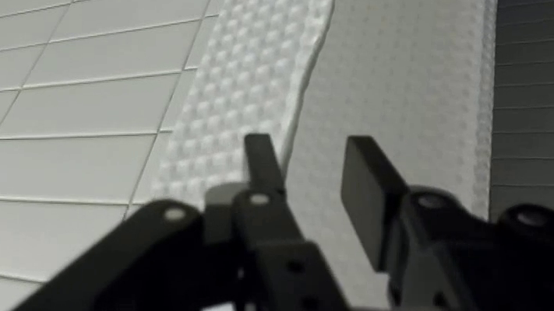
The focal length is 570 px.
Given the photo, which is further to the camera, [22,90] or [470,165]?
[22,90]

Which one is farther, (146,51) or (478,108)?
(146,51)

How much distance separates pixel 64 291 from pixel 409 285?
0.074 meters

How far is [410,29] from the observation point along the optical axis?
12.24 inches

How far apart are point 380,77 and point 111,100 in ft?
1.158

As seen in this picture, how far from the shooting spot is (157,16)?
630 mm

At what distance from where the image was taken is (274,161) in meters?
0.150

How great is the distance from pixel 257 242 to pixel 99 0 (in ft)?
2.196

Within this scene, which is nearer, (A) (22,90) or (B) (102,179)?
(B) (102,179)

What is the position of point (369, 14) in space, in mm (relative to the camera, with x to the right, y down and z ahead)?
(51, -78, 319)

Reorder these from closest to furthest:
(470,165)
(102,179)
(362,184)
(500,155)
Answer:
(362,184), (470,165), (102,179), (500,155)

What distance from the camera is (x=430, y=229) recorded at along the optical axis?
12.2 centimetres

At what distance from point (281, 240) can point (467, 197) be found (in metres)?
0.174

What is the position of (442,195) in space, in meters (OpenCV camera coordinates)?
(0.037, 0.009, 0.135)

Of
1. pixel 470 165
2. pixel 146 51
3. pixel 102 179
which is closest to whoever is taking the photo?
pixel 470 165

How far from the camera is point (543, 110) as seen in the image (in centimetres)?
154.1

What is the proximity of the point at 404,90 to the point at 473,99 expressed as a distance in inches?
1.24

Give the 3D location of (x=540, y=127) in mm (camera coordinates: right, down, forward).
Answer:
(648, -73, 1510)

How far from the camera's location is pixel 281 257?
0.330ft

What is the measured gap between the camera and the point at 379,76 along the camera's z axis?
0.298m

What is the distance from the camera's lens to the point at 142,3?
0.658 meters

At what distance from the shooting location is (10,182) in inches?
21.75

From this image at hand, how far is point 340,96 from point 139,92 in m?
0.320
